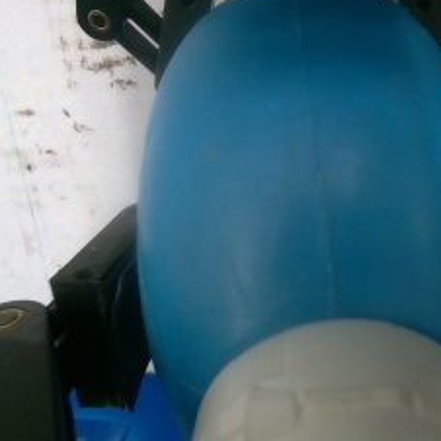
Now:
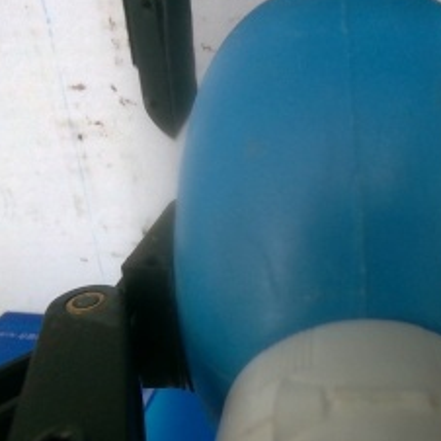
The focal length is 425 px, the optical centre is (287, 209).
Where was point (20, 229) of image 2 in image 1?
out of view
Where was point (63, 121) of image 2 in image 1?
[9, 150]
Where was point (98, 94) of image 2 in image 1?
[49, 120]
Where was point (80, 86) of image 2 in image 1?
[29, 112]
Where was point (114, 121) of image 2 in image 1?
[67, 149]
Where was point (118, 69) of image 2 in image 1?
[71, 92]
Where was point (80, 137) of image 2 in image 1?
[29, 167]
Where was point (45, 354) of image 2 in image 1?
on the gripper
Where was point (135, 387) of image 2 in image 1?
on the gripper
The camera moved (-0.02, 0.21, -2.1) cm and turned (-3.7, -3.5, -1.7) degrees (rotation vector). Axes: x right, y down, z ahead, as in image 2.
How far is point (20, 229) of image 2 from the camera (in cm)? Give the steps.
Same point in image 1: out of view, so can't triangulate
Depth ≈ 30.8 cm
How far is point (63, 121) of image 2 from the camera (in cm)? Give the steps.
Same point in image 1: (9, 150)
Lens distortion: small
Without the rotation = (9, 150) rotated by (3.7, 3.5, 1.7) degrees = (44, 117)
Parallax in x = 44 − 63 = -19 px
Pixels from centre = 44 − 287 = -243 px
Depth = (focal length × move right − pixels from centre × move ahead) / parallax = (425 × (-0.02) − (-243) × (-2.1)) / (-19) = (-8.5 − 510.3) / (-19) = -518.8 / (-19) = 27.3 cm
